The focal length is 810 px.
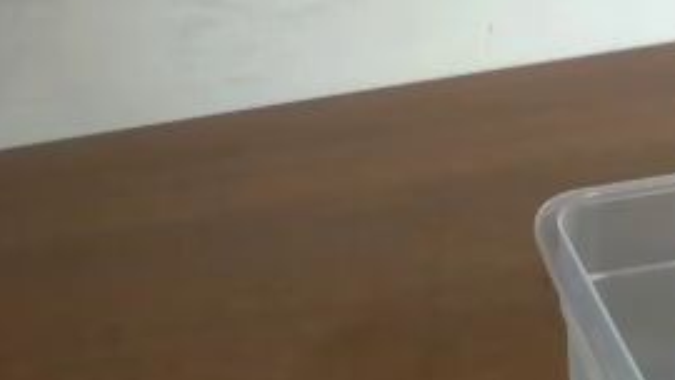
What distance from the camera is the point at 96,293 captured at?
444mm

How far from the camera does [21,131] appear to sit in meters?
0.656

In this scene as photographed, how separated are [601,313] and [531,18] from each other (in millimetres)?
440

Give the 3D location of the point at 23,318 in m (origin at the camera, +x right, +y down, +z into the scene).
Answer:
(-0.169, 0.070, 0.431)

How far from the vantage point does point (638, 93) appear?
0.568m

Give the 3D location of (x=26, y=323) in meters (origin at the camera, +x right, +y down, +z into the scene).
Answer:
(-0.166, 0.071, 0.427)

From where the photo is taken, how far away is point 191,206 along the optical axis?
51.5cm

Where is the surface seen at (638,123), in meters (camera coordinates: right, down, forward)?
(0.193, -0.042, 0.528)

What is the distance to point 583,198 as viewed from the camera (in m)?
0.271

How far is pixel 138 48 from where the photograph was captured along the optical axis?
0.629 m

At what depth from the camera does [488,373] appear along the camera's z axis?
1.144 feet

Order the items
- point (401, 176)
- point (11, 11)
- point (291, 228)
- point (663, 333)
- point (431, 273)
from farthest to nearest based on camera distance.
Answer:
point (11, 11), point (401, 176), point (291, 228), point (431, 273), point (663, 333)

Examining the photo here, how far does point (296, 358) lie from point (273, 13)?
327mm

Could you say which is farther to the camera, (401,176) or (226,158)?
(226,158)

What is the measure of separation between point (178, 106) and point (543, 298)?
1.206ft

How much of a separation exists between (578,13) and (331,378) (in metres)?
0.396

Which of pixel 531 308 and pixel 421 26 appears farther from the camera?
pixel 421 26

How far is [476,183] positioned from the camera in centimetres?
49.2

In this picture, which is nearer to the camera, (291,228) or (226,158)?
(291,228)

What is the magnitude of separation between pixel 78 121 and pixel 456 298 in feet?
1.271

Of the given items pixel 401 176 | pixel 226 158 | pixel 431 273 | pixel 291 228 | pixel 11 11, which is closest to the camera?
pixel 431 273

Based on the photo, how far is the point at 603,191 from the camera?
27.3cm

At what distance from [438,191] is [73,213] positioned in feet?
0.777
